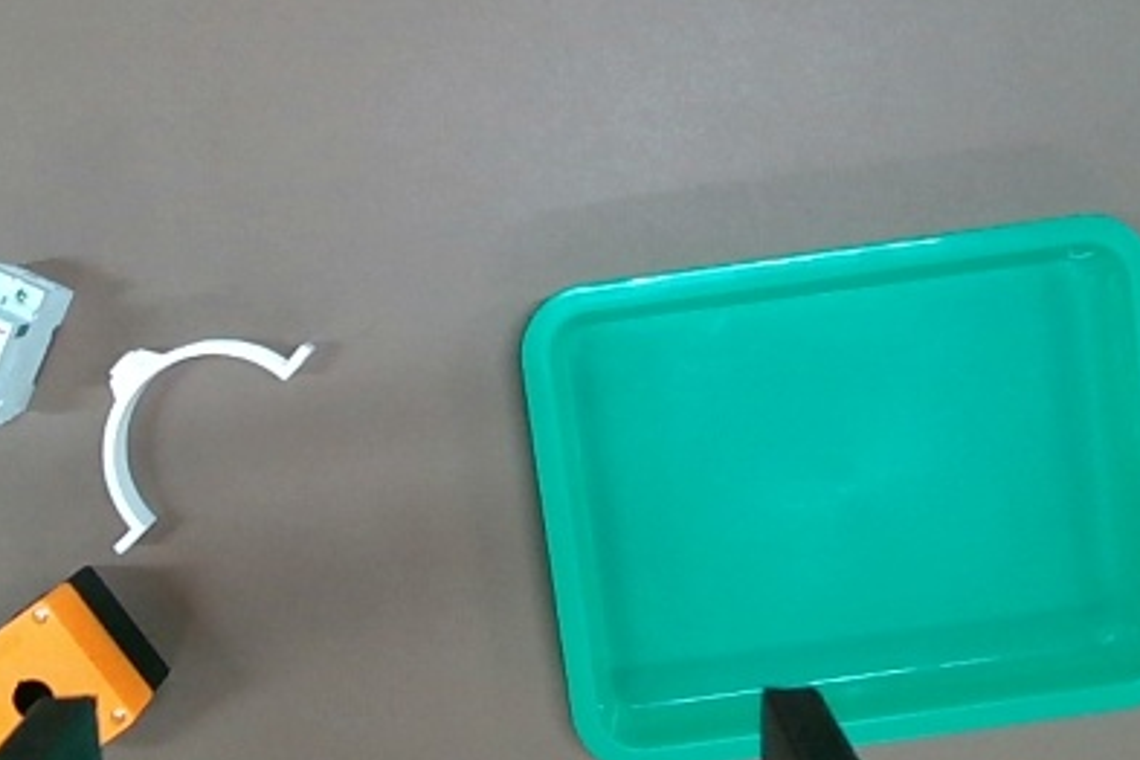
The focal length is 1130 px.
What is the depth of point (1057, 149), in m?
0.602
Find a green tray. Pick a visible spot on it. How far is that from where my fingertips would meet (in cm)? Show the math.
Where the fingertips would meet: at (432, 712), depth ≈ 16.4 cm
Green tray: at (868, 474), depth ≈ 61.6 cm
Forward = object depth - fingertip depth = 61.6 - 16.4 = 45.2 cm
Right of the fingertips ≈ 21.0 cm
Down from the fingertips ≈ 3.4 cm
Straight-line distance = √(forward² + right² + down²) = √(45.2² + 21.0² + 3.4²) = 50.0 cm
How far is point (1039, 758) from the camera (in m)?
0.628
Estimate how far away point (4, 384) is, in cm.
57.6
